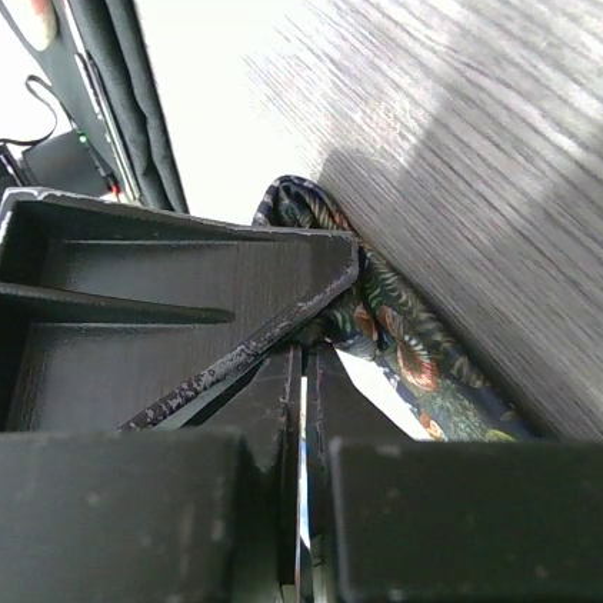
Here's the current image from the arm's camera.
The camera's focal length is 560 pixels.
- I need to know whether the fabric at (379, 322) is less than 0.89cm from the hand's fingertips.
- No.
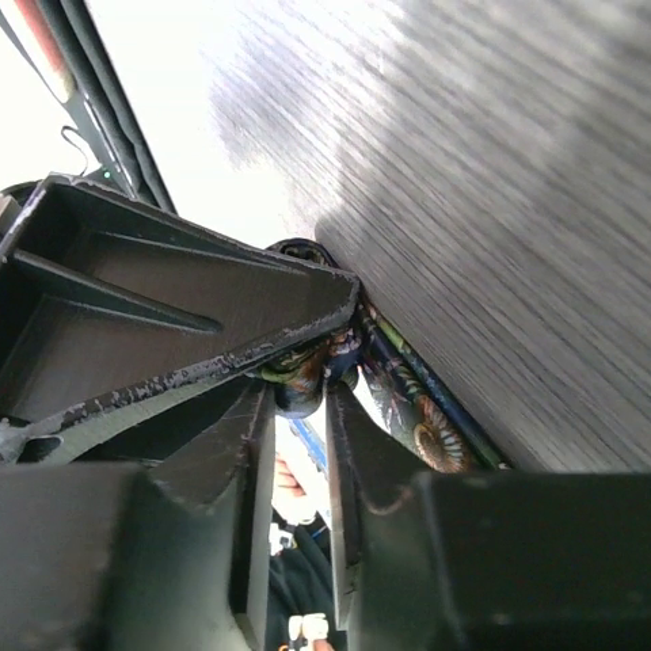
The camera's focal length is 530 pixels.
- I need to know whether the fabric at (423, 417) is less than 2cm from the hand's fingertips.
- No.
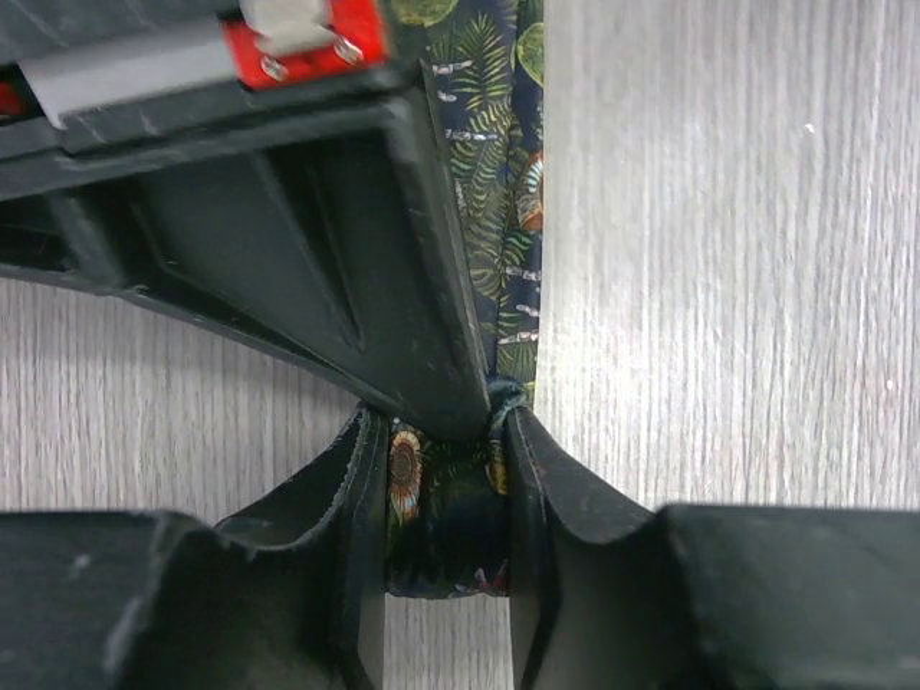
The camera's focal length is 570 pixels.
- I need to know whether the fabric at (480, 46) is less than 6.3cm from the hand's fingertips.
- No.
